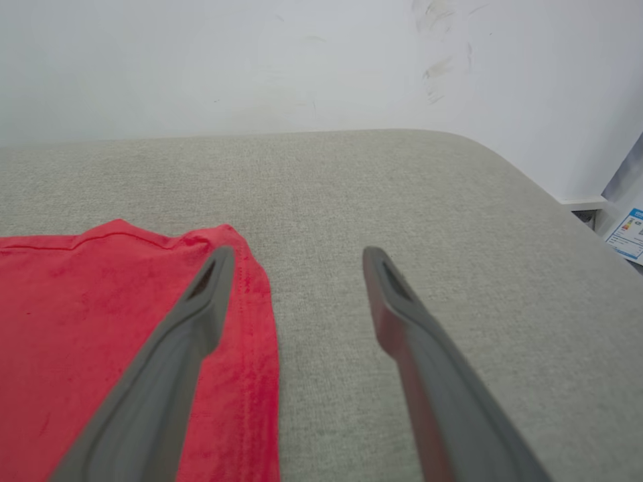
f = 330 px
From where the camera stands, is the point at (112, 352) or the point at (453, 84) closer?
the point at (112, 352)
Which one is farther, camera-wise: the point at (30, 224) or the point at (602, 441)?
the point at (30, 224)
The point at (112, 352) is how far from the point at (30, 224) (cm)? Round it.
15 cm
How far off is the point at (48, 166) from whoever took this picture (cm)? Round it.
29 cm
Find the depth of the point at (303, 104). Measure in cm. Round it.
55 cm
